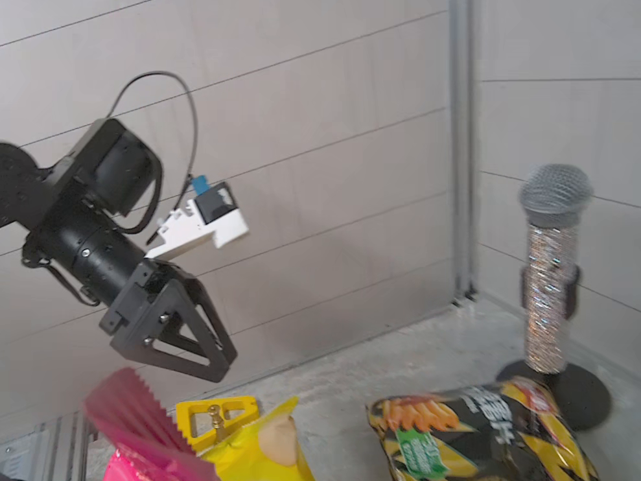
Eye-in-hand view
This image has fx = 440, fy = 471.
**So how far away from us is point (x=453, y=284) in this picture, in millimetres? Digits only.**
888

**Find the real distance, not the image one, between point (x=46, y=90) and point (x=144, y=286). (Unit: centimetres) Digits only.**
38.1

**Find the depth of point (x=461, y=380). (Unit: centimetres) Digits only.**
67.4

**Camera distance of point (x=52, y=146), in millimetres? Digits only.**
545

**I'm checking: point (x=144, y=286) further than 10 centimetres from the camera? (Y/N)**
Y

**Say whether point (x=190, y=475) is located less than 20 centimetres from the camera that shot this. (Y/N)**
Y

